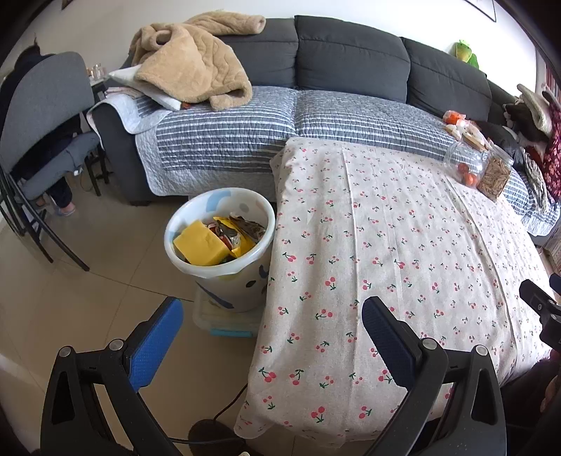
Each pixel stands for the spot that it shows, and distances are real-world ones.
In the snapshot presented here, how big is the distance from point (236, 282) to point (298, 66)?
3.263ft

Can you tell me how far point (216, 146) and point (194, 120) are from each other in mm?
114

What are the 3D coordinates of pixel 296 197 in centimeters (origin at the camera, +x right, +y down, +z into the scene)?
(3.7, -6.6, 35.9)

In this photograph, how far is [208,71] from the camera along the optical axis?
2.002 ft

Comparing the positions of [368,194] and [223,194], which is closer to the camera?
[368,194]

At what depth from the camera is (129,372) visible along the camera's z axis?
0.052 metres

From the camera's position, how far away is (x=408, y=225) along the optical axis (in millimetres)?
306

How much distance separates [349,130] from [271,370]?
0.570 metres

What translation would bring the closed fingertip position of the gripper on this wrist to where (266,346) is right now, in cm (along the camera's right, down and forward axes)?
(-0.8, 7.4, 6.6)

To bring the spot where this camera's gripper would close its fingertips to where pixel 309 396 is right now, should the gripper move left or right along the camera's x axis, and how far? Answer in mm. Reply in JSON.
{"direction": "right", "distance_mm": 32}

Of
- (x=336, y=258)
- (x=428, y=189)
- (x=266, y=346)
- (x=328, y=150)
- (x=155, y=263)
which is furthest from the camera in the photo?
(x=155, y=263)

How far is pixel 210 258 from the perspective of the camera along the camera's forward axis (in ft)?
0.977

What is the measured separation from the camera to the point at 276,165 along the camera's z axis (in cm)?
54.8

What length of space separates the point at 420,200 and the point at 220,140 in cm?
53.0

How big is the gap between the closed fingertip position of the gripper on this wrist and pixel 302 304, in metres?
0.113

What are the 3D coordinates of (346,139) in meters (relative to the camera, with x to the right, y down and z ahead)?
(0.194, -0.261, 0.514)

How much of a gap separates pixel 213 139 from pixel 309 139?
0.890 feet

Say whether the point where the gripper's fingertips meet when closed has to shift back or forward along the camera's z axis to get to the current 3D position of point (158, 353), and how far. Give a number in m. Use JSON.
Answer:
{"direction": "back", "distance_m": 0.056}

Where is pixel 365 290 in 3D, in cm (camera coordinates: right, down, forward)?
(10.6, 6.3, 23.1)

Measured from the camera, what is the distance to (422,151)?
477 mm

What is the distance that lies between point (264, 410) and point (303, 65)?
3.704ft

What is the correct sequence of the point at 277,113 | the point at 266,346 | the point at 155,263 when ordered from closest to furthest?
the point at 266,346
the point at 277,113
the point at 155,263

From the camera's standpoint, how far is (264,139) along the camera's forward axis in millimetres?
539

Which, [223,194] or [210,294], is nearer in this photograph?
[210,294]

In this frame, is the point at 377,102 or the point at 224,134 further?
the point at 377,102

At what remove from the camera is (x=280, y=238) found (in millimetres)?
299

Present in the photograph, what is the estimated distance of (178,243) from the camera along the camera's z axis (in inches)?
12.56
